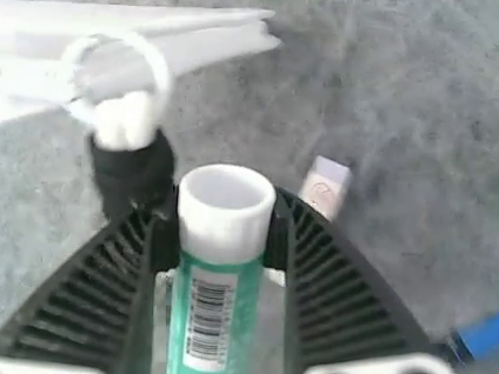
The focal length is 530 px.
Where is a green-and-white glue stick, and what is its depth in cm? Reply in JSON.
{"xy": [215, 295], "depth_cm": 12.1}
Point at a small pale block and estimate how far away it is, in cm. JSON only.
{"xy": [324, 186], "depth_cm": 24.8}
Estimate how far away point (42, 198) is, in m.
0.344
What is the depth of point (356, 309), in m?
0.093
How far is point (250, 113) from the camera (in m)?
0.292
